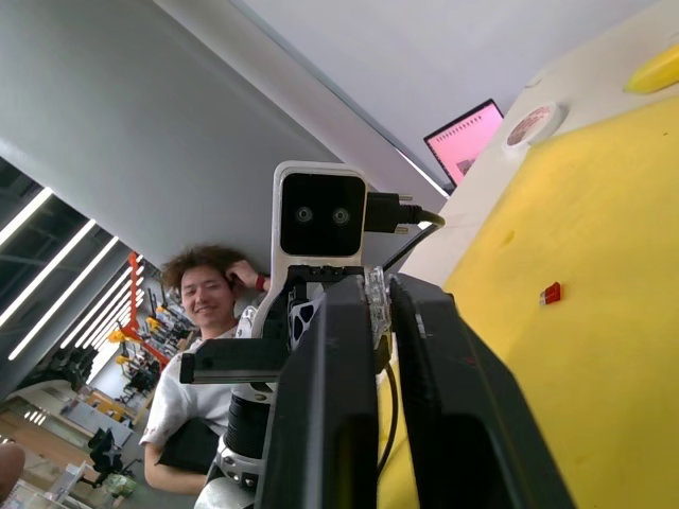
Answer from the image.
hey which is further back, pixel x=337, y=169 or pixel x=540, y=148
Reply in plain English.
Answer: Pixel x=540, y=148 sits farther back.
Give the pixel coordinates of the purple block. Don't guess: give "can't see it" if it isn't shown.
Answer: can't see it
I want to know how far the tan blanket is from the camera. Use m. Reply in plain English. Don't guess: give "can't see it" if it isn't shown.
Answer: can't see it
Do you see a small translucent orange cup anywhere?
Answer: No
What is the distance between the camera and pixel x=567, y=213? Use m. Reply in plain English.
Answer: That's 0.419 m.
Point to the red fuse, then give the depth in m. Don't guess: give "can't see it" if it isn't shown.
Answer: x=550, y=293, 0.353 m
